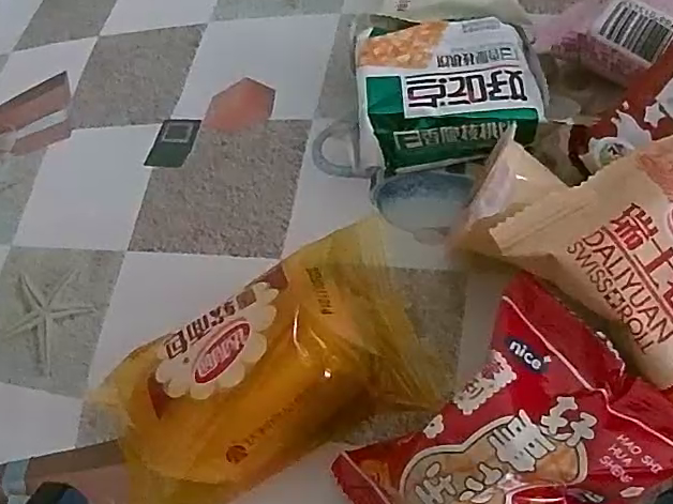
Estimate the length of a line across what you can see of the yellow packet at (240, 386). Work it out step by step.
True size ≈ 9.3 cm
Edge pixels: (119, 444), (404, 310)
Size in the image = sqrt((404 - 119)^2 + (444 - 310)^2) = 315 px
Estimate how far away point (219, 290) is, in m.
0.232
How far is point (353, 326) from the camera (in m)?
0.178
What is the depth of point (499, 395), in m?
0.157
